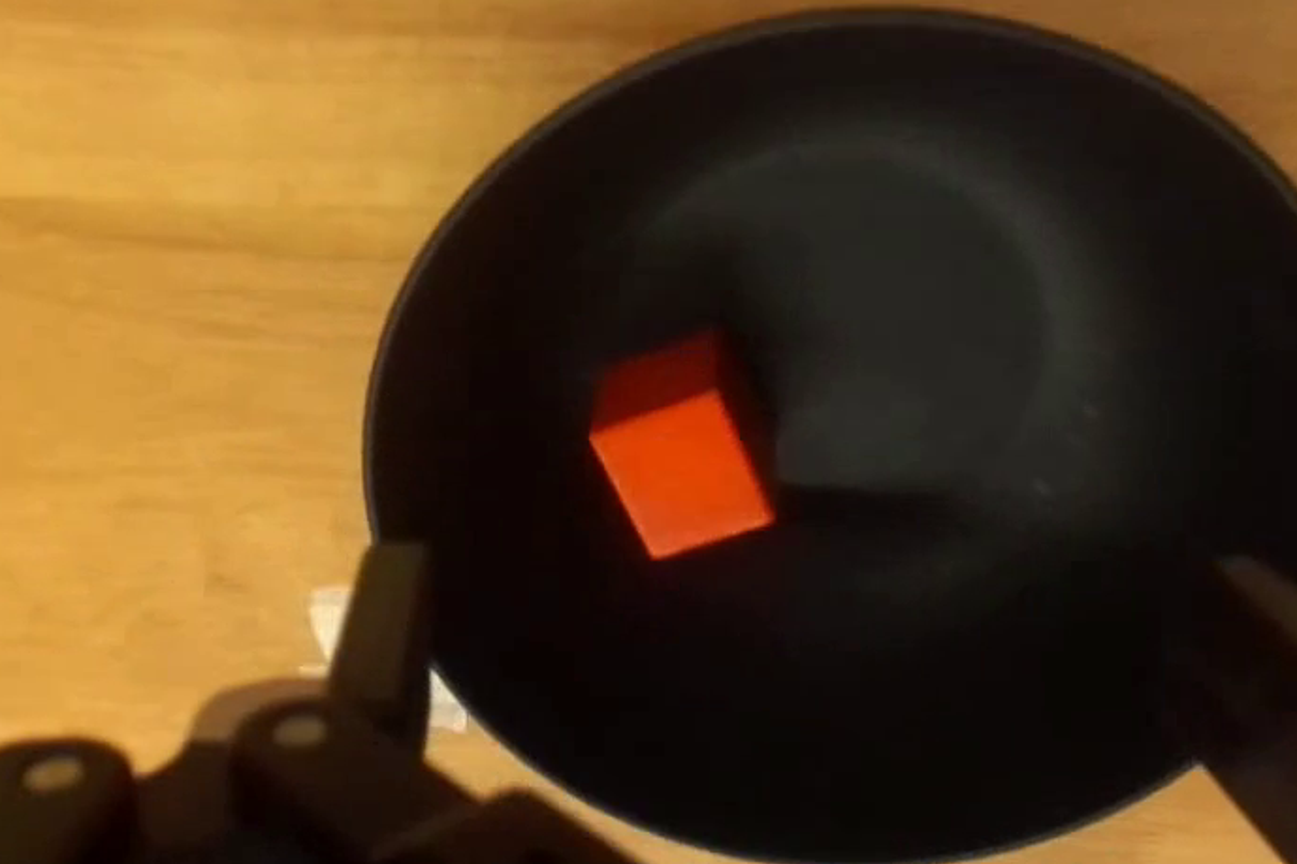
Q: how far is the red block located at (667, 437) from the black bowl located at (1009, 268) in real life
A: 78 mm
Q: How far away from the viewer does the black bowl sit?
A: 278 mm
Q: Find the true width of the red block.
A: 28 mm
Q: What is the longest measurement of the red block?
A: 42 mm
